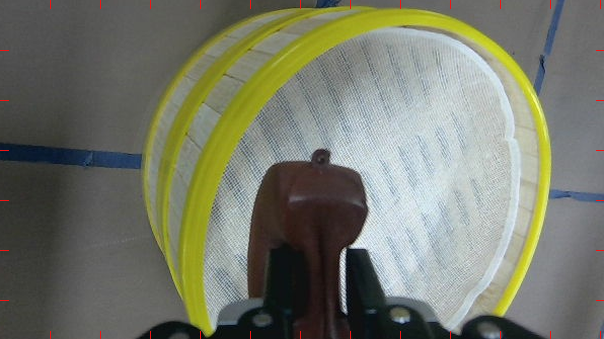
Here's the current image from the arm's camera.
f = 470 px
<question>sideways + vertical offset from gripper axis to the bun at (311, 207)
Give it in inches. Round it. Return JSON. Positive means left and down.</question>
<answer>{"left_in": 0, "down_in": -1}</answer>
